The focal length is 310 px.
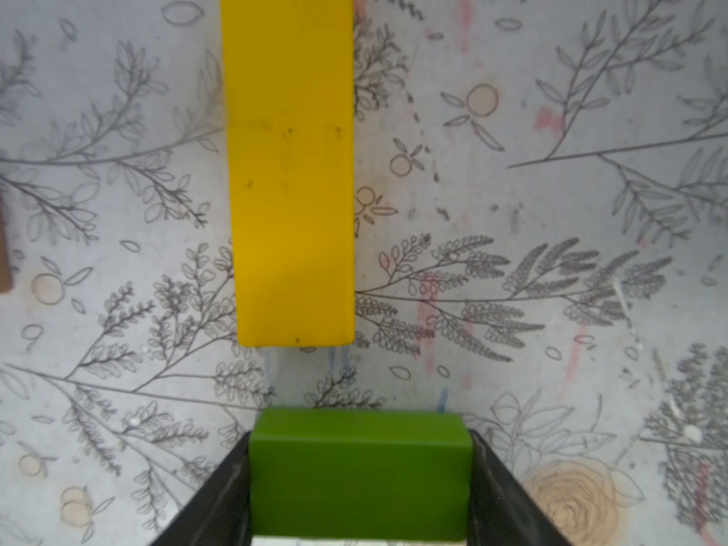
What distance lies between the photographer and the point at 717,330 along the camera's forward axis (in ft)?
0.316

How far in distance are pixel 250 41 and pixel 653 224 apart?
0.118 metres

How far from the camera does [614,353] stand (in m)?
0.096

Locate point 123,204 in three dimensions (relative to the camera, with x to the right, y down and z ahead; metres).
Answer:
(-0.068, -0.018, 0.085)

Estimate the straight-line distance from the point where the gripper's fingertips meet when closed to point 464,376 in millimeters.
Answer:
38

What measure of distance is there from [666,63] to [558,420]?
101 millimetres

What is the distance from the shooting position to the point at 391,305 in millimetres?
92

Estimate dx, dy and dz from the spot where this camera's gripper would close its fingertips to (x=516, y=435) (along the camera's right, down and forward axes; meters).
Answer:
(0.050, -0.002, 0.004)

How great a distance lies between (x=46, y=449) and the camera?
0.094 m

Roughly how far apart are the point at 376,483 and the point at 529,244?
7.6cm

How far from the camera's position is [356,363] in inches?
3.70

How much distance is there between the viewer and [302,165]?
0.071m

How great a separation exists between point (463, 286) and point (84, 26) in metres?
0.122

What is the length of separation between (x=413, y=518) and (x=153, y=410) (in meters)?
0.082

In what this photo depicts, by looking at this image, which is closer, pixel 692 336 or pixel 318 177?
pixel 318 177

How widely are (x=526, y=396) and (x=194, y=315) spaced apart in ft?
0.343

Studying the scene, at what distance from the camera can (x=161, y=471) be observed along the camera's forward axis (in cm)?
9.7

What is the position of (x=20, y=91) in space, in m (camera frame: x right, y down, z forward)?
(-0.092, -0.046, 0.081)

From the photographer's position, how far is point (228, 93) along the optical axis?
6.9cm

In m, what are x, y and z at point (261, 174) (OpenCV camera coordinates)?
(-0.024, -0.022, 0.071)

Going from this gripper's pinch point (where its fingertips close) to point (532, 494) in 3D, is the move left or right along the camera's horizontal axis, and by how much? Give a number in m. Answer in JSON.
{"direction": "right", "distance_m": 0.056}

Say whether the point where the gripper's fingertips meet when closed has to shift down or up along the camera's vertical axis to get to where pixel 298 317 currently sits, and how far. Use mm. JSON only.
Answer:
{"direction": "up", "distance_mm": 40}

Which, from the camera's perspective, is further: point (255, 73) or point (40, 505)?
point (40, 505)

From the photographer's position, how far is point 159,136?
3.28 inches
